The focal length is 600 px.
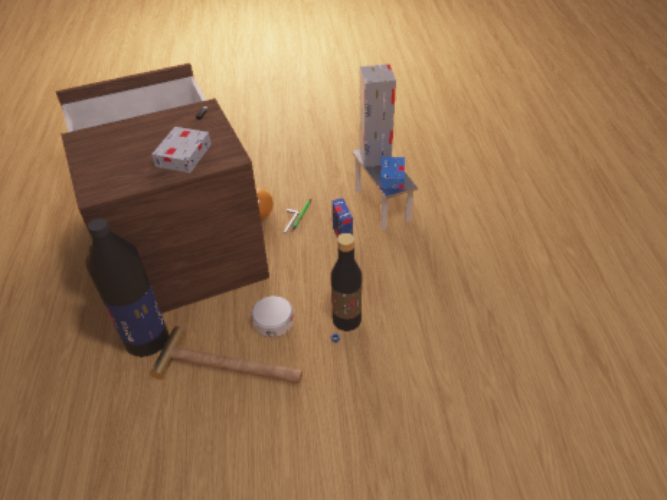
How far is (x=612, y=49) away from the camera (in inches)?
79.55

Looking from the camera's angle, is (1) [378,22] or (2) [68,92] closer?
(2) [68,92]

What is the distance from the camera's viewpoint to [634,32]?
82.91 inches

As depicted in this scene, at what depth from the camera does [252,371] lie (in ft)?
3.685

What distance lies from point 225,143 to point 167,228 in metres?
0.192

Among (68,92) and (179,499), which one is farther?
(68,92)

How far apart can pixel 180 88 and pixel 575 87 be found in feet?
3.935

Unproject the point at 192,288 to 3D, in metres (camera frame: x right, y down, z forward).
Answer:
(-0.292, 0.081, 1.244)

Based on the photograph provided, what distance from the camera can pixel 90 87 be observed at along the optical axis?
1.315m

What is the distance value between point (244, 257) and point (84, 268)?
0.387m

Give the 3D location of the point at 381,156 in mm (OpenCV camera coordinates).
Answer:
(110, -216, 1395)

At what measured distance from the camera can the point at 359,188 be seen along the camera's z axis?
1510 mm

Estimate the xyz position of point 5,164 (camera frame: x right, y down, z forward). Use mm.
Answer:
(-871, -224, 1631)

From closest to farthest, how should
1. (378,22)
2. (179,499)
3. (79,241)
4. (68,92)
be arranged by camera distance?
(179,499), (68,92), (79,241), (378,22)

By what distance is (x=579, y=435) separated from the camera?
1.029 metres

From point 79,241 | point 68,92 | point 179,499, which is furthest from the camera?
point 79,241

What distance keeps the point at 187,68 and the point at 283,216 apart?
1.291 ft

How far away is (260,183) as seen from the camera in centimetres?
155.2

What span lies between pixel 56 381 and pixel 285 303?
458 millimetres

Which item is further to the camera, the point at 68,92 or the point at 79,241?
the point at 79,241

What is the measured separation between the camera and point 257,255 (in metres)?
1.257

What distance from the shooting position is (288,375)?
1110 millimetres

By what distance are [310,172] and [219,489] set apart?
33.84 inches
